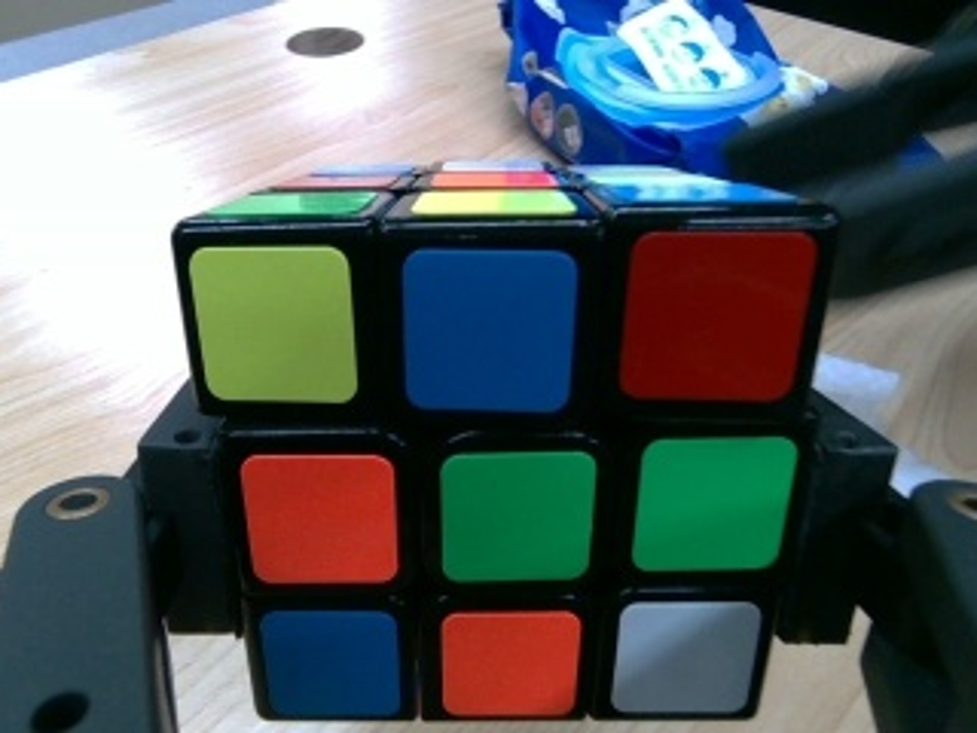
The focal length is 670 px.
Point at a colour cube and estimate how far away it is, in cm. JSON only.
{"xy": [505, 337], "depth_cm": 5.8}
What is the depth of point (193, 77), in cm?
38.4
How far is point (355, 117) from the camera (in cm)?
34.5
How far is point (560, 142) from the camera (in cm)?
29.3
